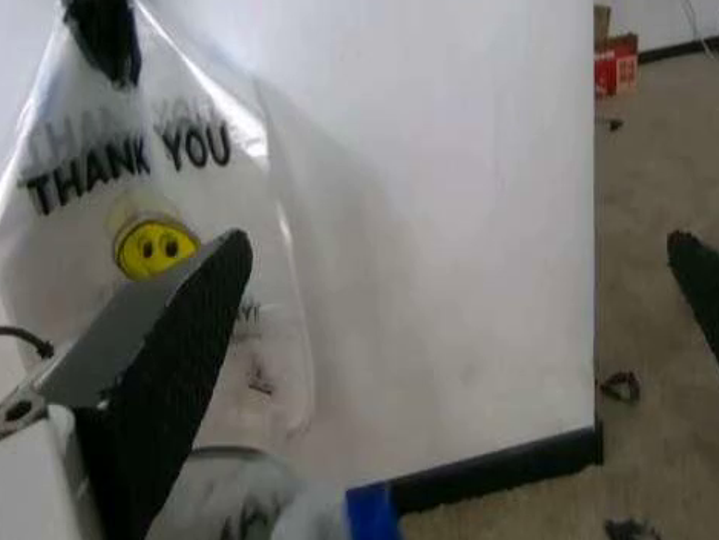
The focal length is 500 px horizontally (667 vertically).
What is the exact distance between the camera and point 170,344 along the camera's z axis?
0.089 metres

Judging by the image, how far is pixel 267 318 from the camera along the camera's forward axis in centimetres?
54.3

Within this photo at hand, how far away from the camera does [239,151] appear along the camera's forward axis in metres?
0.486

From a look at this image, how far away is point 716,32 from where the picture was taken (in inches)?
100.38

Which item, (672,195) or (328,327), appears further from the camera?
(672,195)

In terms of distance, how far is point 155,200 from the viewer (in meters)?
0.548

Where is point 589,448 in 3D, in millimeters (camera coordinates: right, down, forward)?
(335, 195, 703)

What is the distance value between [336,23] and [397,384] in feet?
1.132

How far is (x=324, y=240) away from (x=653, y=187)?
125.8 centimetres

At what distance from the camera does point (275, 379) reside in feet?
1.858

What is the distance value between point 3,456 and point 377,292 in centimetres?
55.4

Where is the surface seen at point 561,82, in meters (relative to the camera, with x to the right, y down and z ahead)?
(0.234, -0.163, 0.548)

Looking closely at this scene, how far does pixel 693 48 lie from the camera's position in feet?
8.536

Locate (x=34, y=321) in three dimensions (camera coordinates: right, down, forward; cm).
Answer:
(-32.3, 3.8, 52.5)

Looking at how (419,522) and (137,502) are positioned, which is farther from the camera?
(419,522)

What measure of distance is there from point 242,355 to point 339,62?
267 millimetres

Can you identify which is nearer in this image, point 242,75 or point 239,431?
point 242,75

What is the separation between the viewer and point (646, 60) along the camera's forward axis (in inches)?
103.02

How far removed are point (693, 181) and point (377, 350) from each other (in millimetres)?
1272

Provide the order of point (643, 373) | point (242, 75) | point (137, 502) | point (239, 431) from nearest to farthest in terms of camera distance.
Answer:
1. point (137, 502)
2. point (242, 75)
3. point (239, 431)
4. point (643, 373)

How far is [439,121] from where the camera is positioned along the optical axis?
0.558 metres

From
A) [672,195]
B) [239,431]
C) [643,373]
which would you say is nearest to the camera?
[239,431]

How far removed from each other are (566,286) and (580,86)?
7.55 inches
